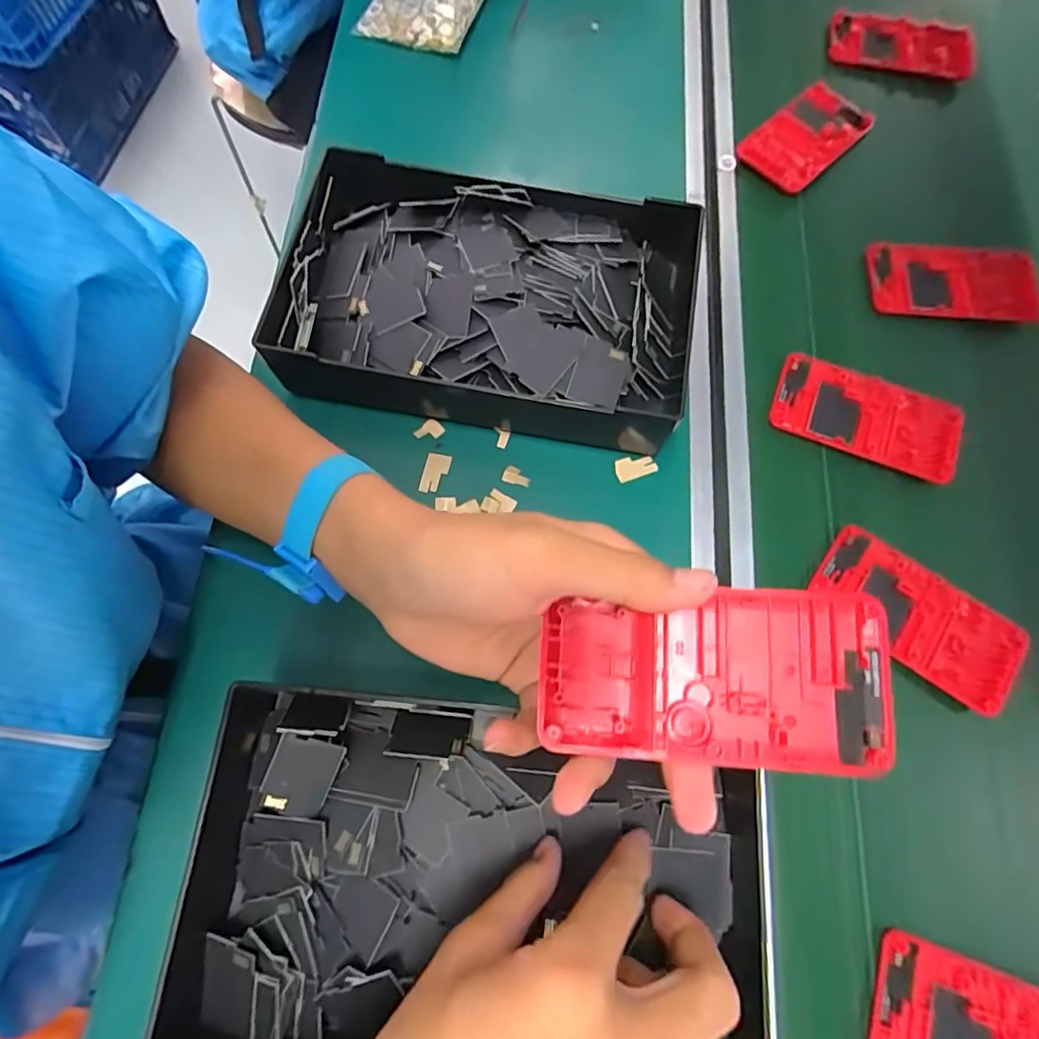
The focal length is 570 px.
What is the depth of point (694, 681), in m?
0.197
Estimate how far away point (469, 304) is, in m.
0.348
